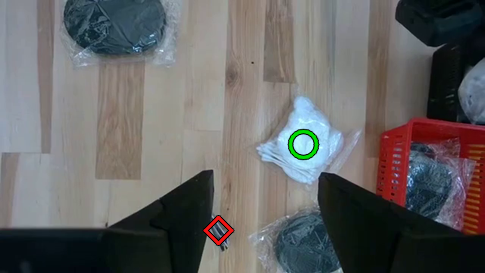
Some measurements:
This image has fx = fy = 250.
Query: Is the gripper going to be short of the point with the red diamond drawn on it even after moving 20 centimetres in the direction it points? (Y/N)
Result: N
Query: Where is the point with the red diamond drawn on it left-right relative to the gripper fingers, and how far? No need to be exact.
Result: 4 centimetres to the left
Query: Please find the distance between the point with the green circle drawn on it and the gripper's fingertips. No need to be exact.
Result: 17 centimetres
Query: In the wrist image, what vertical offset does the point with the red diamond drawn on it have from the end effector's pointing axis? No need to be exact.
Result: 13 centimetres down
